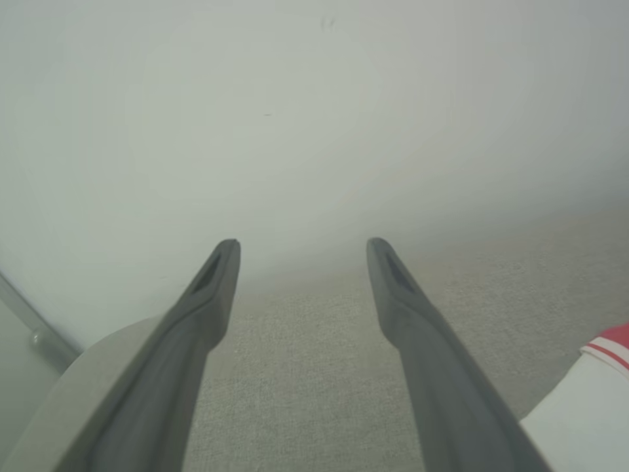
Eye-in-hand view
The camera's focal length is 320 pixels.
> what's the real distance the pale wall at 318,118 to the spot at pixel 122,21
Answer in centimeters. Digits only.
27.2
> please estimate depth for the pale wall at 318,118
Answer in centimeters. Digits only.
45.3
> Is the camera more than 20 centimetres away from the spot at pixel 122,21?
Yes.
